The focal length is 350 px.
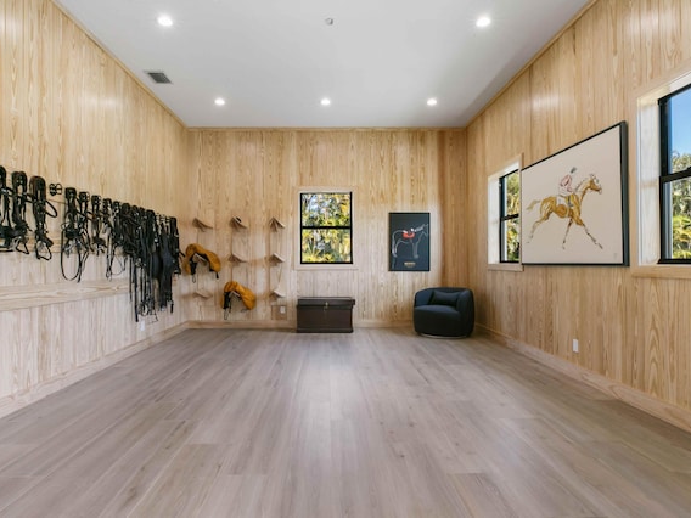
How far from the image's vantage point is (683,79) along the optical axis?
100 inches

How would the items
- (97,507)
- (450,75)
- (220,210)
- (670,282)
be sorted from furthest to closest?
1. (220,210)
2. (450,75)
3. (670,282)
4. (97,507)

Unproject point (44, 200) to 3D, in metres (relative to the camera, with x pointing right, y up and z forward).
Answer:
(-2.58, 0.50, 2.86)

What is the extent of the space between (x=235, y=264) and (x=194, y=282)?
0.79 m

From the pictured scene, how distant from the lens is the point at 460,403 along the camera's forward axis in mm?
2889

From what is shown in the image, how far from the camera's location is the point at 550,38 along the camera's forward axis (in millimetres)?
3856

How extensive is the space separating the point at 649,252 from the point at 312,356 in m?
3.38

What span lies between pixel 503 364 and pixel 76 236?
15.3 ft

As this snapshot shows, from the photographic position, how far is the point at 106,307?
3803mm

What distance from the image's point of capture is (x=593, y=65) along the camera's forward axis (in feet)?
10.9

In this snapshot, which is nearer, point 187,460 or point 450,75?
point 187,460

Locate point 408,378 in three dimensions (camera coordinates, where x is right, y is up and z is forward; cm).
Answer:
(61, -119, 350)

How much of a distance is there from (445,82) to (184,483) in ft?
16.7

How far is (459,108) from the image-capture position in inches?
220

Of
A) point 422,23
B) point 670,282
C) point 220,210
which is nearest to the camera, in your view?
point 670,282

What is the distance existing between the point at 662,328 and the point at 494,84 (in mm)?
3637

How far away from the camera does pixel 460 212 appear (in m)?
6.46

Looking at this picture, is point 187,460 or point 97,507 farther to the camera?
point 187,460

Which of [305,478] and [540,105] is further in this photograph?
[540,105]

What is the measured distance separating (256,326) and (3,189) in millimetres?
4164

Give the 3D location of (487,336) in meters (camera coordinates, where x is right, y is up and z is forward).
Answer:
(2.15, -1.18, 5.45)

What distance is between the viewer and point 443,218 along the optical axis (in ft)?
21.2

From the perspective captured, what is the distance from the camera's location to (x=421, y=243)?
6405mm
